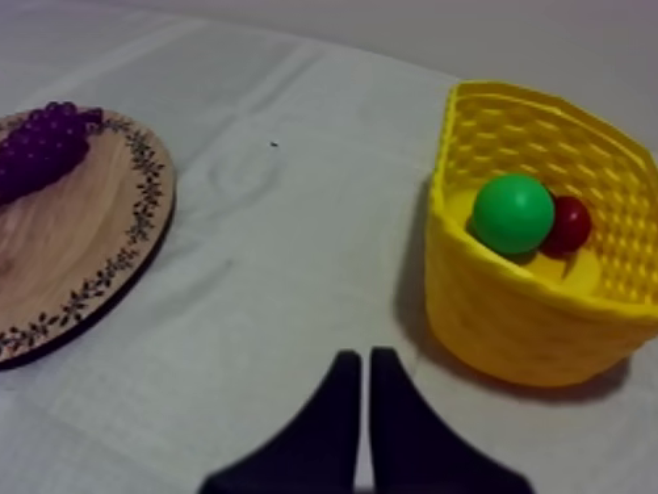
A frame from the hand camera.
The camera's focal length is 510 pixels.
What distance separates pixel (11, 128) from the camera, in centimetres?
Roughly 44 centimetres
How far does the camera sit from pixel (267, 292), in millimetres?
Roughly 341 millimetres
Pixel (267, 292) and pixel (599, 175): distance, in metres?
Roughly 0.29 metres
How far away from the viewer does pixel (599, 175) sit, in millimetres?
Roughly 386 millimetres
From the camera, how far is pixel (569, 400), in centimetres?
Roughly 30 centimetres
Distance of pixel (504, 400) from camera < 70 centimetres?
Yep
